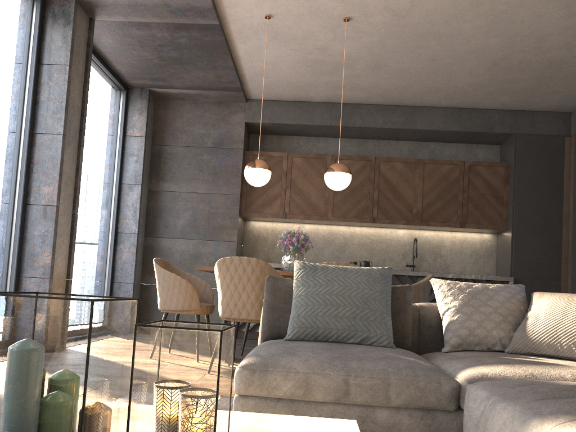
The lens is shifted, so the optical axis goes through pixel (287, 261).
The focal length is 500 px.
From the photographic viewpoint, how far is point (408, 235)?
6.67 meters

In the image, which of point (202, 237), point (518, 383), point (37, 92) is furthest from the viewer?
point (202, 237)

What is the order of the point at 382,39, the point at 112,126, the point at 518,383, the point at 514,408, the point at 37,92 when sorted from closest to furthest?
the point at 514,408 → the point at 518,383 → the point at 37,92 → the point at 382,39 → the point at 112,126

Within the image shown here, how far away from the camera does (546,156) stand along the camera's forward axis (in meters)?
6.14

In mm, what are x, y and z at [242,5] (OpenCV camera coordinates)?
(-392, -2214, 4303)

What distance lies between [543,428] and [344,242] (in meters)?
5.54

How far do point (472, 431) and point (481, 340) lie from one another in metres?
0.88

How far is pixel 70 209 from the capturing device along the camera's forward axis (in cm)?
439

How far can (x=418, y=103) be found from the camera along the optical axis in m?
6.21

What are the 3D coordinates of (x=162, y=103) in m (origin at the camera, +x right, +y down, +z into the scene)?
(-1.62, -2.05, 6.44)

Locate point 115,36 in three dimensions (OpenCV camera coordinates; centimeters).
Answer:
(-169, -221, 488)

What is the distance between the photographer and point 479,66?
16.9ft

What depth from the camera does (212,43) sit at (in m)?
4.89

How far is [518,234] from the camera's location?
20.0ft

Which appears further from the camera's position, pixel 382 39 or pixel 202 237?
pixel 202 237

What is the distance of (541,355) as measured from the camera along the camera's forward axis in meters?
2.28

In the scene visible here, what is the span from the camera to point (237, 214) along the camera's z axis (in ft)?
20.7

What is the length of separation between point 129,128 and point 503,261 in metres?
4.97

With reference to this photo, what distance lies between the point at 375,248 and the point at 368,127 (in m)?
1.57

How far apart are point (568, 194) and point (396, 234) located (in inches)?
83.5

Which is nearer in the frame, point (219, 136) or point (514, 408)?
point (514, 408)

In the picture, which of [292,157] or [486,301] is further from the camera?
[292,157]

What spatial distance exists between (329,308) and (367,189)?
4.24 m
